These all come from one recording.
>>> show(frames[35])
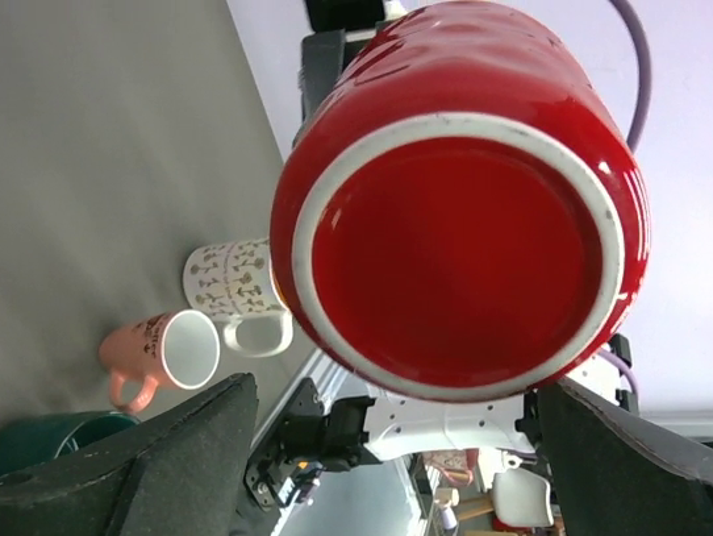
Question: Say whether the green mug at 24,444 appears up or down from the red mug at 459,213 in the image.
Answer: Down.

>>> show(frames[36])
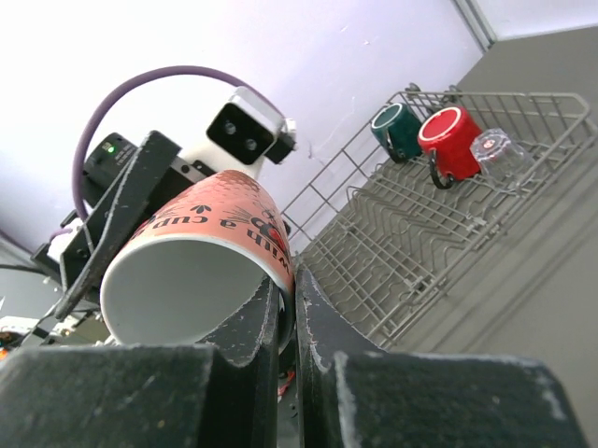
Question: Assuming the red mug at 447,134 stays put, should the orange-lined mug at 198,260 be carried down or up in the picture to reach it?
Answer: Up.

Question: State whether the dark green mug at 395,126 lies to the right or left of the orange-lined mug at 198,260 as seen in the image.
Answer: Right.

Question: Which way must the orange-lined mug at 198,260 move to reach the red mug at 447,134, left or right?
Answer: Right.

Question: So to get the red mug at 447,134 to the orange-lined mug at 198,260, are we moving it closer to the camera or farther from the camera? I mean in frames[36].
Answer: Closer.

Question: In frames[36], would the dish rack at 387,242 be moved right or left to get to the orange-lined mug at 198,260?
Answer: Left.

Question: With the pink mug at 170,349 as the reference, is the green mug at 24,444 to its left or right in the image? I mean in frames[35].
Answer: Left.

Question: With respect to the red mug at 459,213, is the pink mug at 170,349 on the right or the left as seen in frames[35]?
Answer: Left.

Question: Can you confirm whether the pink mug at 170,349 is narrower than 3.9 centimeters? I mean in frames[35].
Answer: No.

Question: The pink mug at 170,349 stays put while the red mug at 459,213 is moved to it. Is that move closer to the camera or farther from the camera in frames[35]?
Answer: Farther.

